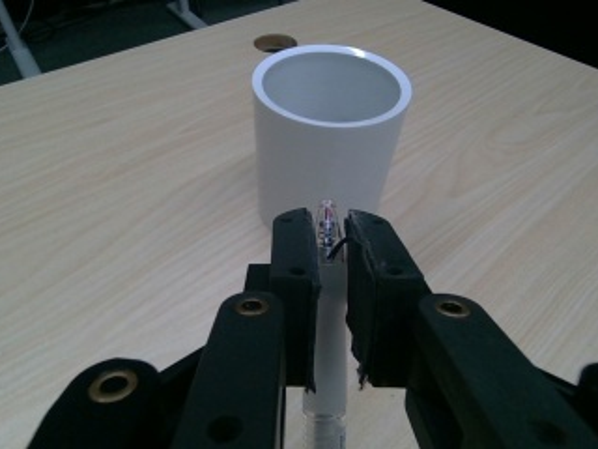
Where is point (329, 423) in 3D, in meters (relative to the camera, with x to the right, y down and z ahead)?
(0.008, 0.051, 0.104)

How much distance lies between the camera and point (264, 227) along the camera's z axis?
274mm

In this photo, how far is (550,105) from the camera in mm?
398

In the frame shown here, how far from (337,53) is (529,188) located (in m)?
0.185

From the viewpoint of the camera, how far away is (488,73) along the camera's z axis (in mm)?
435

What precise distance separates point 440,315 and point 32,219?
0.938ft

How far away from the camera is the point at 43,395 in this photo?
19.4cm

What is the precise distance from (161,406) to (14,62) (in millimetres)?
2108

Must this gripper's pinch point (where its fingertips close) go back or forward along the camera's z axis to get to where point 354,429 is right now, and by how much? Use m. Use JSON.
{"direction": "forward", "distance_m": 0.077}

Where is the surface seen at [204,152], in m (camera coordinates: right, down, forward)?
(-0.076, -0.058, 0.325)

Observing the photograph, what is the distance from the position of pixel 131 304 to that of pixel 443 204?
22.0cm

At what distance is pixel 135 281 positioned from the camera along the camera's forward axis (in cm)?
24.1

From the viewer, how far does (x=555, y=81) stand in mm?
432

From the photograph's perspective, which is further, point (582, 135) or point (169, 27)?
point (169, 27)

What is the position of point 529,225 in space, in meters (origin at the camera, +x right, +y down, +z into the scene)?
(0.162, 0.001, 0.285)

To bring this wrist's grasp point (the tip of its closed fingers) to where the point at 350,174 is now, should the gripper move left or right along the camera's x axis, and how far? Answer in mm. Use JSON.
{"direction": "right", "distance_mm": 19}

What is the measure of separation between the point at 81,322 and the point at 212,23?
2.115 meters

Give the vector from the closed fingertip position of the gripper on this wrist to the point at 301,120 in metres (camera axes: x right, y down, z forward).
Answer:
(-0.007, -0.058, 0.084)

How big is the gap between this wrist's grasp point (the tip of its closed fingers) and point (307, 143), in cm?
10.4

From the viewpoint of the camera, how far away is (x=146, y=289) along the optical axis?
23.7cm

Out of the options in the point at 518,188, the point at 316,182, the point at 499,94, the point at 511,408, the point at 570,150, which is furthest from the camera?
the point at 499,94

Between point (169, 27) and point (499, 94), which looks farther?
point (169, 27)

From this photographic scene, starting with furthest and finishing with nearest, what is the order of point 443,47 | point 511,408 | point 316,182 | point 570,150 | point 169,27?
point 169,27, point 443,47, point 570,150, point 316,182, point 511,408

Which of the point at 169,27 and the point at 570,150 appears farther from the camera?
the point at 169,27

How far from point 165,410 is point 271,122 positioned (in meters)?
0.169

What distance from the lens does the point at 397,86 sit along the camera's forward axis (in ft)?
0.750

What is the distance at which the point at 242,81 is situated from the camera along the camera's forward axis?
0.405m
